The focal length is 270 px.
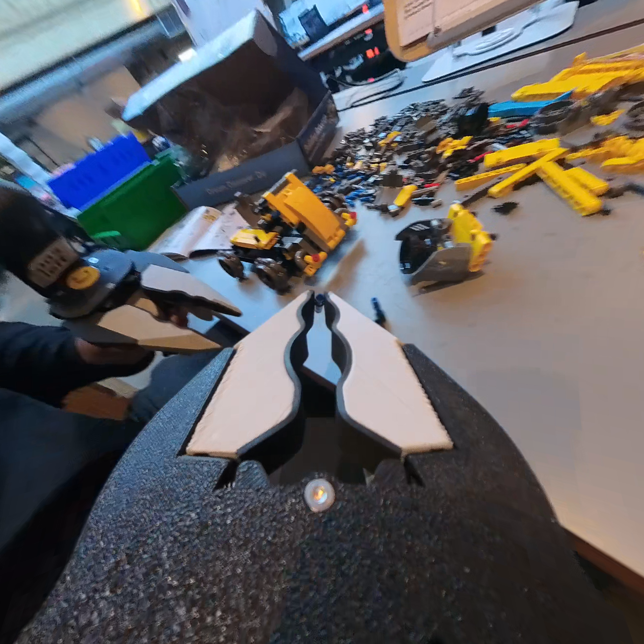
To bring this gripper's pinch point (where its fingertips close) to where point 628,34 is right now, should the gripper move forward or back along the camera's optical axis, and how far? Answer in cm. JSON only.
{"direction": "forward", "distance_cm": 17.8}

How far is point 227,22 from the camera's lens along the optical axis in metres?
2.485

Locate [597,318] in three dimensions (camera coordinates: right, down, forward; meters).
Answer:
(0.151, -0.002, 0.148)

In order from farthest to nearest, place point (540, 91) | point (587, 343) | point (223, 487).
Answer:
point (540, 91) > point (587, 343) > point (223, 487)

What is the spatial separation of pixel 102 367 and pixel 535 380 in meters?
0.395

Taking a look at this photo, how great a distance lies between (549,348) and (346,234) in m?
0.216

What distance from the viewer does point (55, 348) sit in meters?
0.302

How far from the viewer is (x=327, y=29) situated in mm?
3593

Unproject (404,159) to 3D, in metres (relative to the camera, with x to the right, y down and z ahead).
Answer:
(0.112, -0.219, 0.364)

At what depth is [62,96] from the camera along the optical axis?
447.9 centimetres

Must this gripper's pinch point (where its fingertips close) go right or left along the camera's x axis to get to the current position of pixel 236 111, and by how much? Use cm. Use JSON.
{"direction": "left", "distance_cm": 17.1}

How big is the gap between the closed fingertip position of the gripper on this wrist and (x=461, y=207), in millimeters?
139

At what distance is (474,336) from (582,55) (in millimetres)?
374

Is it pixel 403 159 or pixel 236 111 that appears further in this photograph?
pixel 236 111

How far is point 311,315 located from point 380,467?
7.7cm

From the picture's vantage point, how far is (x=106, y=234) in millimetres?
599

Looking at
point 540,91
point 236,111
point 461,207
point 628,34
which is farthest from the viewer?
point 236,111

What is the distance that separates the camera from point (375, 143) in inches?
16.27

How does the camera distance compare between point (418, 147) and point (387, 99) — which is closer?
point (418, 147)

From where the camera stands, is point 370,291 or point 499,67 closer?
point 370,291

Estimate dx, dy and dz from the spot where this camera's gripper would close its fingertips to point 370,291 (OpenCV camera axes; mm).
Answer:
(42, -12, 80)

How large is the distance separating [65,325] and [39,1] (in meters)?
7.039

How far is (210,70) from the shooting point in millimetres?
418

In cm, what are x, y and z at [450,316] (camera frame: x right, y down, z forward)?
(8.8, -0.4, 18.6)

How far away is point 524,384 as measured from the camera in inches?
5.61

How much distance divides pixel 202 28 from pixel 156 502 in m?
3.668

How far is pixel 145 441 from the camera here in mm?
65
